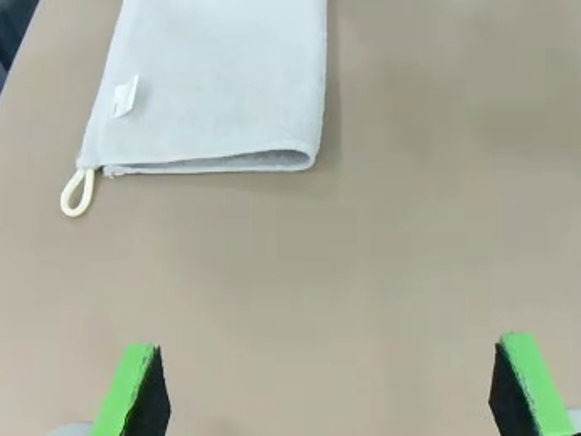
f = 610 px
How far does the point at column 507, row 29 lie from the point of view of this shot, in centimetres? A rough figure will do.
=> 47 centimetres
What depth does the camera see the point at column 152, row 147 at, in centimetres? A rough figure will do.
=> 43 centimetres
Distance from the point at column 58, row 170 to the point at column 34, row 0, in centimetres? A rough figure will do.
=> 105 centimetres
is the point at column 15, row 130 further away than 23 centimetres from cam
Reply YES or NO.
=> YES
